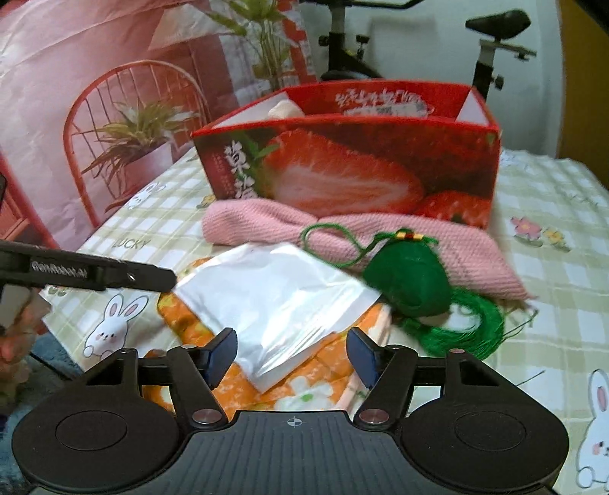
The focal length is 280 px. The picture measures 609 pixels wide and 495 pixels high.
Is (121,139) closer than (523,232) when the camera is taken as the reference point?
No

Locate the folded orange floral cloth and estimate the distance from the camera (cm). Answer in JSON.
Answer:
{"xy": [305, 384], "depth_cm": 17.6}

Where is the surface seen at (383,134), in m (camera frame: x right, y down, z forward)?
(0.069, -0.099, 0.190)

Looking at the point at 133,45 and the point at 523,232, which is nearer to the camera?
the point at 523,232

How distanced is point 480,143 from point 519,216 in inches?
6.64

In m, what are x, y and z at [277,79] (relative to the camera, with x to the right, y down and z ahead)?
(-0.050, -0.634, 0.820)

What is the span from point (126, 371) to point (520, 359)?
229 mm

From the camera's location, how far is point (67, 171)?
474 millimetres

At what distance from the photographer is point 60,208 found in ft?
1.601

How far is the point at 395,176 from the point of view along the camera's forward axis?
210mm

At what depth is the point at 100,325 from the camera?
0.899ft

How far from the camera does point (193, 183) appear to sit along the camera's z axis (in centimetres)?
50.3

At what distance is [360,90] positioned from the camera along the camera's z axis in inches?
14.13

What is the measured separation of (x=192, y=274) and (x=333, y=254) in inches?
5.28

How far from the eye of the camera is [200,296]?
236 mm

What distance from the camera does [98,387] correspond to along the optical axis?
58 millimetres

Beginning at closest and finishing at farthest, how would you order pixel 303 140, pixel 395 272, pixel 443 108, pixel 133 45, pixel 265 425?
pixel 265 425
pixel 395 272
pixel 303 140
pixel 443 108
pixel 133 45

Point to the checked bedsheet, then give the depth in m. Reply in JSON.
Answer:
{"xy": [533, 229], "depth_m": 0.233}

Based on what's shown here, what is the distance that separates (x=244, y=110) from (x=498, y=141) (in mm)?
315
